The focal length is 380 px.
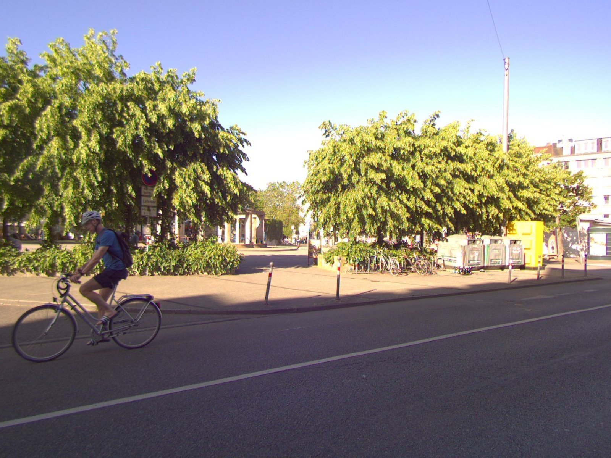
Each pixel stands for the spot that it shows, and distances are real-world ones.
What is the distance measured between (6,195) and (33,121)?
244 cm

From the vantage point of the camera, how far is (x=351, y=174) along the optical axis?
52.9 ft

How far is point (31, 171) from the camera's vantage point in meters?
11.8

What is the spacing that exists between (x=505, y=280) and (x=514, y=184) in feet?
28.9

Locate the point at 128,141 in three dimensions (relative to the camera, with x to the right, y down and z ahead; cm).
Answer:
(-577, -275, 1201)

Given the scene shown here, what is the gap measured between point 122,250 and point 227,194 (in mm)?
9139

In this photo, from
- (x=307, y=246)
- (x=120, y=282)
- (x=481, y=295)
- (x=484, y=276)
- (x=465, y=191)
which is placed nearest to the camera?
(x=120, y=282)

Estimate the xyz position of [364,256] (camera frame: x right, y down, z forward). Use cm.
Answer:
(253, 114, 1626)

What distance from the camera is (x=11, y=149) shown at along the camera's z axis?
459 inches

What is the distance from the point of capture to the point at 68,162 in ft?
39.8

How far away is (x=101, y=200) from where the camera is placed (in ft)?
41.4

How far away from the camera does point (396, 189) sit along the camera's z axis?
1667 centimetres

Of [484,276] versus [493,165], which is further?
[493,165]

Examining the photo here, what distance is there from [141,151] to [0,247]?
18.0 ft

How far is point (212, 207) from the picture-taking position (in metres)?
14.2

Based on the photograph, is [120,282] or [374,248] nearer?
[120,282]

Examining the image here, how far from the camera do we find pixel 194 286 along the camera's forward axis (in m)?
10.6

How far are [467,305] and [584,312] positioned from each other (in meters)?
2.14

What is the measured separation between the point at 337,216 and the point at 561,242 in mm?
32150

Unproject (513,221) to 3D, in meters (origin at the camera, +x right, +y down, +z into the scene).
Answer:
(11.07, -0.38, 20.69)

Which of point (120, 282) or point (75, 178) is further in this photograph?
point (75, 178)

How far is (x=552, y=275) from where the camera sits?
15.9 m

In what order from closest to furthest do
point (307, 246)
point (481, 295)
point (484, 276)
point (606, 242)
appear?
point (481, 295), point (484, 276), point (307, 246), point (606, 242)
